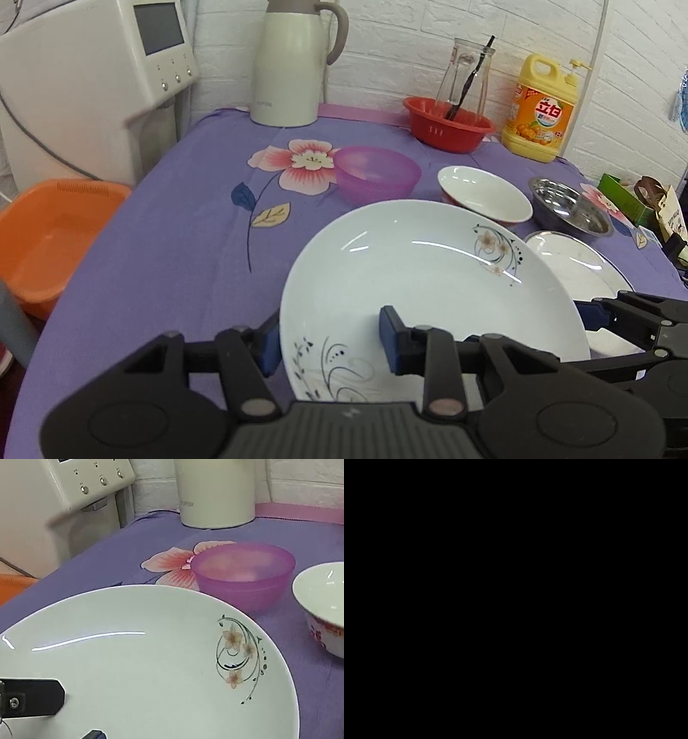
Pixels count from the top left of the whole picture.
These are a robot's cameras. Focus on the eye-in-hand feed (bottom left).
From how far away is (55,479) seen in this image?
57.8 centimetres

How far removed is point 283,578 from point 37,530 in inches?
19.32

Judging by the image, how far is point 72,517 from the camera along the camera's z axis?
68.0 cm

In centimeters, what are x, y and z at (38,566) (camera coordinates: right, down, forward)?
(-26.1, -6.9, 69.2)

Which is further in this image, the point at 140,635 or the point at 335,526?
the point at 335,526

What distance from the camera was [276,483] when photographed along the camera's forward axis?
646 mm

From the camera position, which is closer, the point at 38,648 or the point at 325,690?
the point at 38,648

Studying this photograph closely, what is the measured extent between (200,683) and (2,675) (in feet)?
0.327

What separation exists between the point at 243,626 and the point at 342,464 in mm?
549

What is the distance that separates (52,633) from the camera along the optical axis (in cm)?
18.6

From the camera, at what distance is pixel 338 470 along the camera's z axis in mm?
578

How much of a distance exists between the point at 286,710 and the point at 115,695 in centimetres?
7.9

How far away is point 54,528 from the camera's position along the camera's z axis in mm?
646

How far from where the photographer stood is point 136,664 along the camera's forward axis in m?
0.173

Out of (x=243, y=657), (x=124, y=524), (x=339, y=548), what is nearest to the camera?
(x=243, y=657)

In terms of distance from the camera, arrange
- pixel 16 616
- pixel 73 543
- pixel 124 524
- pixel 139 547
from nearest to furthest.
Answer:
pixel 16 616 → pixel 139 547 → pixel 73 543 → pixel 124 524

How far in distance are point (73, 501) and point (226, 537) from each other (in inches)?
10.40

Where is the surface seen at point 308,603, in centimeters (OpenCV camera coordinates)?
(11.0, 0.2, 28.6)

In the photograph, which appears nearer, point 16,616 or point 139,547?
point 16,616

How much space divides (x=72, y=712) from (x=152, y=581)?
0.284 metres

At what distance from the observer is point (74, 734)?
0.499 ft

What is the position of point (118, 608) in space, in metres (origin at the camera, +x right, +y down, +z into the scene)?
(-0.027, 0.004, 0.187)

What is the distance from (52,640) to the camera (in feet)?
0.608
